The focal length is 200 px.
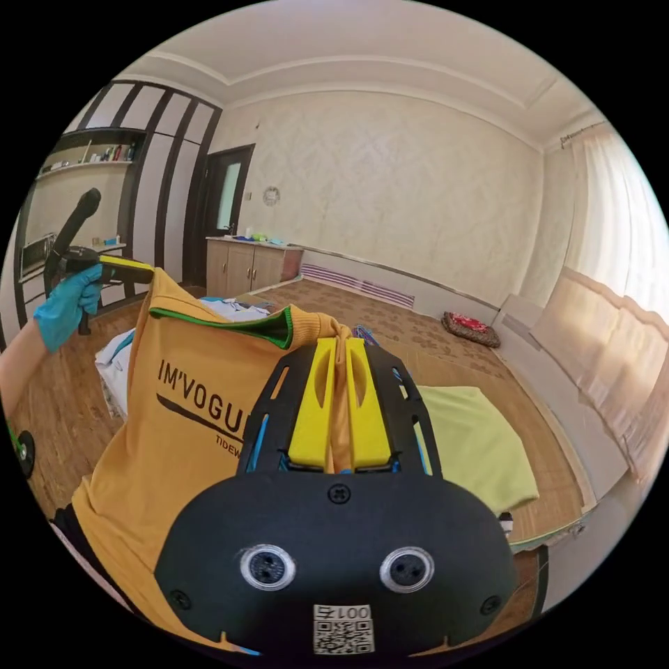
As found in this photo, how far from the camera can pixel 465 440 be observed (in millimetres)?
282

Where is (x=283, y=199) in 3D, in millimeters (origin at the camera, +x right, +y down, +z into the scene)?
(-656, -1793, 2103)

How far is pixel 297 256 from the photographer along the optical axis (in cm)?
218.6

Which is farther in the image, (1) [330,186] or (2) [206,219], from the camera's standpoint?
(2) [206,219]

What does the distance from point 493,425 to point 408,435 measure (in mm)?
410

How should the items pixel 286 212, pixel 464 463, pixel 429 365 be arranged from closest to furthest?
pixel 464 463 < pixel 429 365 < pixel 286 212

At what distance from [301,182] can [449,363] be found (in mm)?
2554

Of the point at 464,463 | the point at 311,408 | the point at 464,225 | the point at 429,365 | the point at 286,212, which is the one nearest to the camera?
the point at 311,408

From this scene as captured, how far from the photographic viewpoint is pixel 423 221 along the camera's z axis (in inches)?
72.54

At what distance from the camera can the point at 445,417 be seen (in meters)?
0.350

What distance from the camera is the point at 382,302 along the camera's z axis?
219.9cm

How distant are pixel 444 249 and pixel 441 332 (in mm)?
997

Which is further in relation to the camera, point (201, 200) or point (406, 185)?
point (201, 200)

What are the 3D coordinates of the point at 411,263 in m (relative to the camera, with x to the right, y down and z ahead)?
(0.873, -0.864, 2.052)

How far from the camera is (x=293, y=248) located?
2011 millimetres

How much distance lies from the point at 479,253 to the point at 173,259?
435.3 centimetres

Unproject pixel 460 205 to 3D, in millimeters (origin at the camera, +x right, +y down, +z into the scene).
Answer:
(1422, -1514, 1650)

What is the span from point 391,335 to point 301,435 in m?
1.335

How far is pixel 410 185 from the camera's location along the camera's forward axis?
1.711 metres

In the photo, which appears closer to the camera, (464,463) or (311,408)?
(311,408)

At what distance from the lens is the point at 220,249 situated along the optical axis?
2.030 meters

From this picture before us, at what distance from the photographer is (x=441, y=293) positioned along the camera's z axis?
2070 millimetres

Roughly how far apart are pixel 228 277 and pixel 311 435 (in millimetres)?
2571
